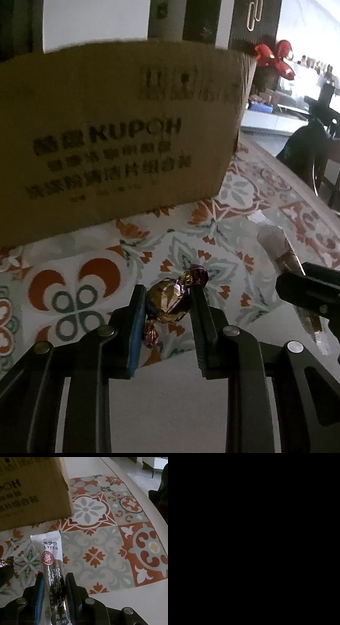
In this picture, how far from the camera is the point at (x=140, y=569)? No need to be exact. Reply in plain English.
15 cm, roughly.
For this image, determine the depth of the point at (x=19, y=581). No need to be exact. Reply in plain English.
Estimated at 15 cm.
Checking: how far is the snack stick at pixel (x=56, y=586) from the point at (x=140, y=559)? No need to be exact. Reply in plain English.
That's roughly 11 cm.
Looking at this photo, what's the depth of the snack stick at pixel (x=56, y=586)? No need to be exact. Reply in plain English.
10 cm from the camera.
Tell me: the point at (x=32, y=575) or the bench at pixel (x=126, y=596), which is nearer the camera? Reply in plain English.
The bench at pixel (x=126, y=596) is closest.
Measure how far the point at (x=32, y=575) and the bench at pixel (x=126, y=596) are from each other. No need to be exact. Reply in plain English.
roughly 12 cm
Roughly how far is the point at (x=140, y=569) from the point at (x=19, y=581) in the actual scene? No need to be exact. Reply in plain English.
About 16 cm apart.
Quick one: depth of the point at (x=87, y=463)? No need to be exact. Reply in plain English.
38 cm from the camera.
